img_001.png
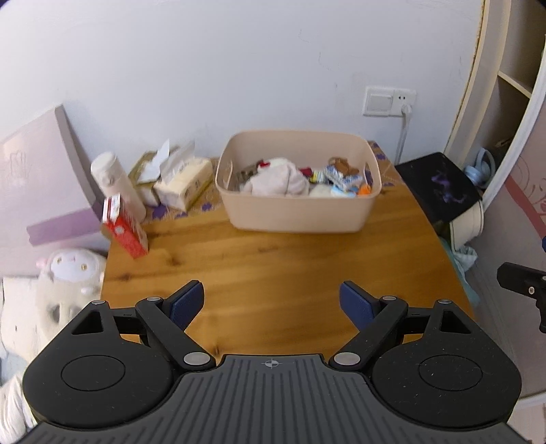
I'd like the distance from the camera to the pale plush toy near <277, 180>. I'd estimate 432 mm.
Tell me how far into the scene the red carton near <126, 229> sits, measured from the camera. It's 421 mm away.
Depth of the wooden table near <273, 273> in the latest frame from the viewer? Around 479 mm.
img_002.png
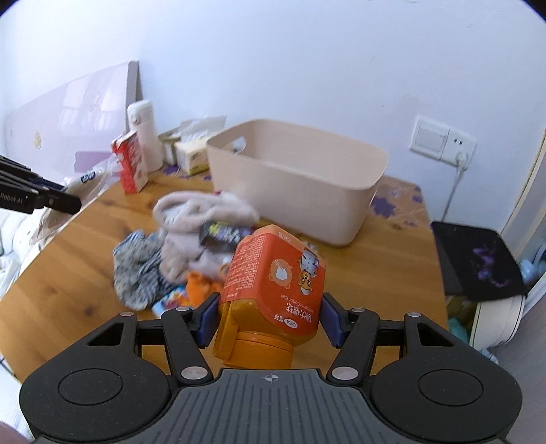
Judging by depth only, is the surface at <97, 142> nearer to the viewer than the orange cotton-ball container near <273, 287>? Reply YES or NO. NO
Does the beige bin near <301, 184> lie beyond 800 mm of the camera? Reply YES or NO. NO
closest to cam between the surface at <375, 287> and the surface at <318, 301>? The surface at <318, 301> is closer to the camera.
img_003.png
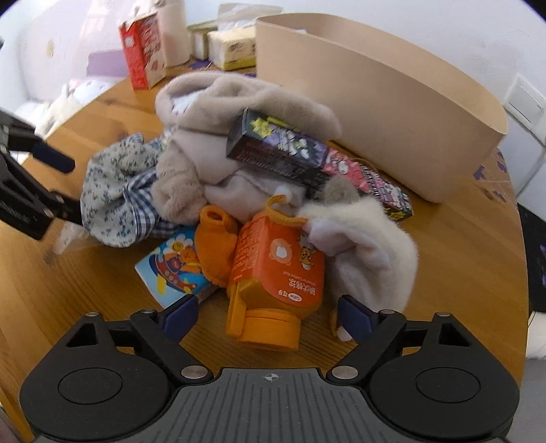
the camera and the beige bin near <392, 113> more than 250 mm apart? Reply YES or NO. NO
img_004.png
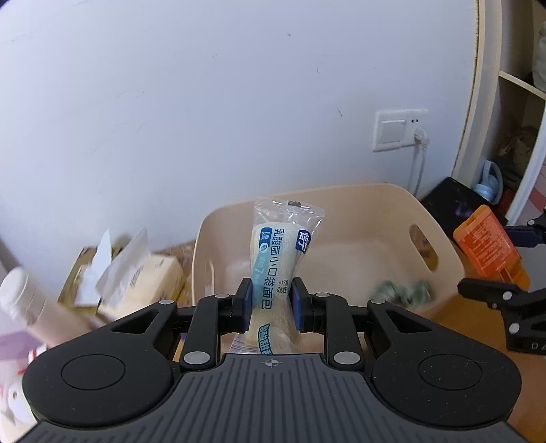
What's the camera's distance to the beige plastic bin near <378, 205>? Looks like 371 mm.
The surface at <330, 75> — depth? 362 mm.
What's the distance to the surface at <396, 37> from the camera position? Close to 314 mm.
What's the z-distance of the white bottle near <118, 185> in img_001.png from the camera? That's 451 mm.
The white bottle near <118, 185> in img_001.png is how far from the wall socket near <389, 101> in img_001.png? Best guess: 710 mm.
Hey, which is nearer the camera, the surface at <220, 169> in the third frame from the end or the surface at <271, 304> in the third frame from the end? The surface at <271, 304> in the third frame from the end is closer to the camera.
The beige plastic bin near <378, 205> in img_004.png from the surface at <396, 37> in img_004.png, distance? Roughly 307 mm.
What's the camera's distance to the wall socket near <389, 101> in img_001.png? Roughly 593 mm from the viewpoint.
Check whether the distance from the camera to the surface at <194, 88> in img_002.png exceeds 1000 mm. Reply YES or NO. NO
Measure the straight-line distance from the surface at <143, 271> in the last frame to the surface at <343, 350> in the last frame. I get 327 mm.
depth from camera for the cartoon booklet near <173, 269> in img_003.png The camera is 166 mm from the cartoon booklet near <173, 269> in img_003.png.
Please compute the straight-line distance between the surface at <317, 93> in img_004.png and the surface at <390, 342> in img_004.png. Best guess: 413 mm.
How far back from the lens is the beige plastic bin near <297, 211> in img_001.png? Maybe 437 mm.
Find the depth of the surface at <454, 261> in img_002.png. 459 mm from the camera.
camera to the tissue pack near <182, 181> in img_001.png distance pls Roughly 529 mm.
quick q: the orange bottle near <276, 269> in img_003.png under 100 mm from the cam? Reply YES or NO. NO
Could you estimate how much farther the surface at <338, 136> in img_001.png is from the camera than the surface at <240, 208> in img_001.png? Roughly 77 mm farther from the camera.
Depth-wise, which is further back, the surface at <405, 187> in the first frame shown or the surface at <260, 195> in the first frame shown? The surface at <405, 187> in the first frame shown, it's more distant.
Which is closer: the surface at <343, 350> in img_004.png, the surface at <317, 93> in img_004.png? Looks like the surface at <343, 350> in img_004.png.
